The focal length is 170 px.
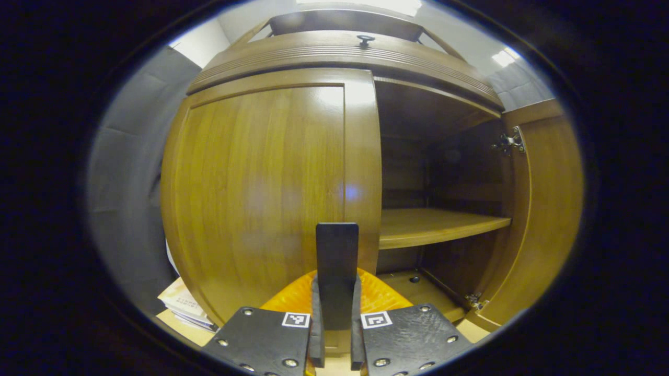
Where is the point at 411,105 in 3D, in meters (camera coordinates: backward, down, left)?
(-0.266, -0.191, -0.155)

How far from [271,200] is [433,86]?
0.319 meters

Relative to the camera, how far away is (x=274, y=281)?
7.16 inches

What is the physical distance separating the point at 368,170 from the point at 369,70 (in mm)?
168

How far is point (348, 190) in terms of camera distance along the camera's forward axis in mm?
184

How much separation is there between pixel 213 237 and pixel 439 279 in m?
0.604

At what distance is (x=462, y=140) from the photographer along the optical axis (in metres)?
0.328

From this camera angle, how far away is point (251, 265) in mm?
182

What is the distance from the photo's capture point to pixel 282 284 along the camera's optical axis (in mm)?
181

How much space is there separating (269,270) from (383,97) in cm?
35.9

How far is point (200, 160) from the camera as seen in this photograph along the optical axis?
178 mm

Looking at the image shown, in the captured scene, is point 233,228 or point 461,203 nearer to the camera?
point 233,228

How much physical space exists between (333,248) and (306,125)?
159mm

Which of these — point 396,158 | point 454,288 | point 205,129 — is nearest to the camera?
point 205,129

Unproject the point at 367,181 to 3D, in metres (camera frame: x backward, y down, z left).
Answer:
(-0.184, -0.011, -0.038)

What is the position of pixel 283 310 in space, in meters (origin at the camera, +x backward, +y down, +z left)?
(-0.077, 0.088, 0.032)

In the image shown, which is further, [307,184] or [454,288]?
[454,288]

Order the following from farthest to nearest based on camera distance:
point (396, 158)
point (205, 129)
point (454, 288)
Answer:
point (396, 158) > point (454, 288) > point (205, 129)

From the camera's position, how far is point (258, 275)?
0.183 meters

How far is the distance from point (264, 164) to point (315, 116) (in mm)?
92

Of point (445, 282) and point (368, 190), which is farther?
point (445, 282)

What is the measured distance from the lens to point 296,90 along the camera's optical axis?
0.614 feet

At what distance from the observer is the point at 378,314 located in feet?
0.213
